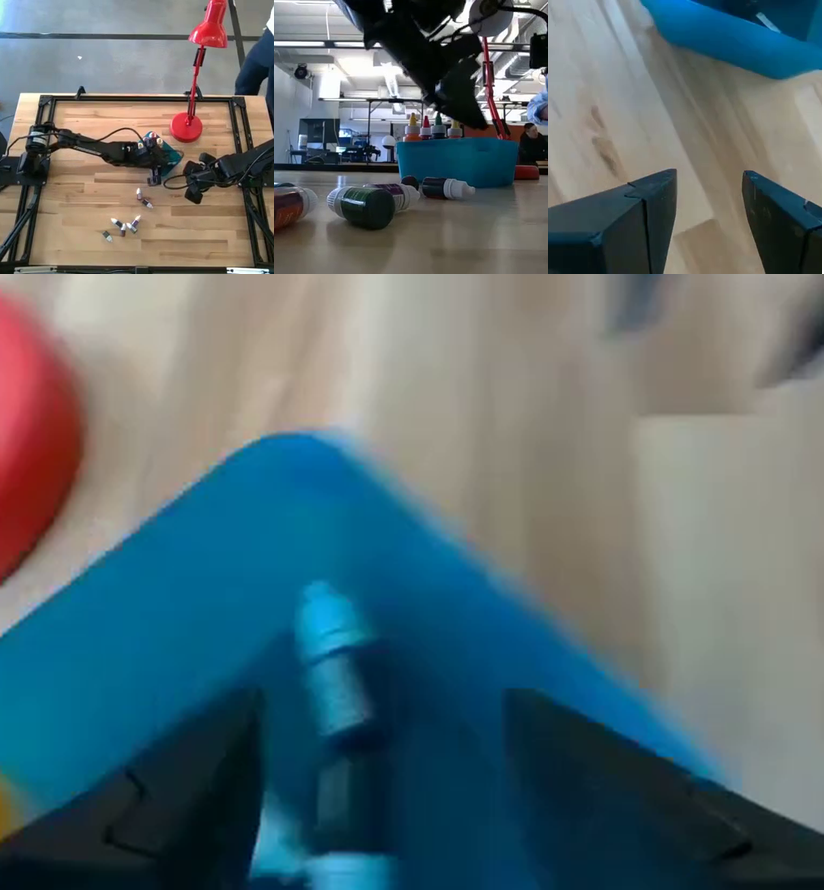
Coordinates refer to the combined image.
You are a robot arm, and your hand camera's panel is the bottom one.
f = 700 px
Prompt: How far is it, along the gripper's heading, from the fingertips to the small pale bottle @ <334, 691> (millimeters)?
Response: 69 mm

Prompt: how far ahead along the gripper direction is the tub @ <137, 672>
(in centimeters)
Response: 6.8 cm

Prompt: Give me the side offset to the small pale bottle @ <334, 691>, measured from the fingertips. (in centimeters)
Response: 1.0 cm to the left

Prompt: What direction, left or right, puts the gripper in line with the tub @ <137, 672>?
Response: left

